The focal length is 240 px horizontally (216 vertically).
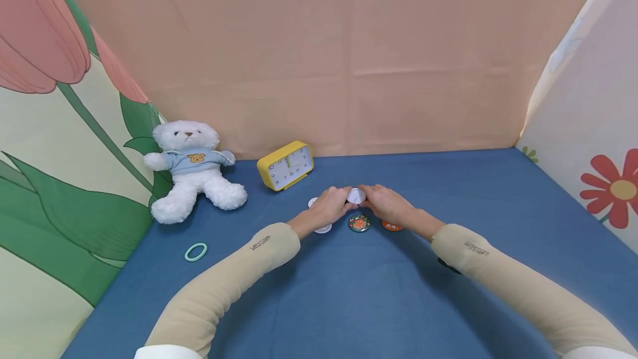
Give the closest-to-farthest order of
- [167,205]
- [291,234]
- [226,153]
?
[291,234] → [167,205] → [226,153]

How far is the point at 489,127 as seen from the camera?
0.66 meters

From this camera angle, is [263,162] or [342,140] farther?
[342,140]

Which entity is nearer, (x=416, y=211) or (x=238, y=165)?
(x=416, y=211)

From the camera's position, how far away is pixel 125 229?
0.55 m

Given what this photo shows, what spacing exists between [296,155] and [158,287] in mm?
429

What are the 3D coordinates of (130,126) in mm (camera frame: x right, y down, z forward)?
(-442, -136, 543)

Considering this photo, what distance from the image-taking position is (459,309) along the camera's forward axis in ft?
1.28

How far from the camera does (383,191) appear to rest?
497 millimetres

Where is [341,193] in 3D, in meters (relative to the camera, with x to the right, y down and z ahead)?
(0.038, 0.033, 0.497)

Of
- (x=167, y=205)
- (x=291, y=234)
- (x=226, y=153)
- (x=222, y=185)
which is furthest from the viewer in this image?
(x=226, y=153)

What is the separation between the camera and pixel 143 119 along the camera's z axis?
591 mm

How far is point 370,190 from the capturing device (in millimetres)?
512

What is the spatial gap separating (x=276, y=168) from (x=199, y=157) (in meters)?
0.20

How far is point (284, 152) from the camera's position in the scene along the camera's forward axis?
594mm

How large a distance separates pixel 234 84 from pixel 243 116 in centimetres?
10.2

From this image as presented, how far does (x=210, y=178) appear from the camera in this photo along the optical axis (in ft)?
2.00

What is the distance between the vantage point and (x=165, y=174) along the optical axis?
61.1 centimetres

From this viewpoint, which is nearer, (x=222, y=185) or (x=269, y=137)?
(x=222, y=185)

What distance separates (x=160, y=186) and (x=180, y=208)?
14.0cm

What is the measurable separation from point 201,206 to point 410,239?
0.51 m

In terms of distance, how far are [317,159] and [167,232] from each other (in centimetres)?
43.9

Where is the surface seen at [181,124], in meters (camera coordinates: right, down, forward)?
(-0.369, -0.157, 0.615)
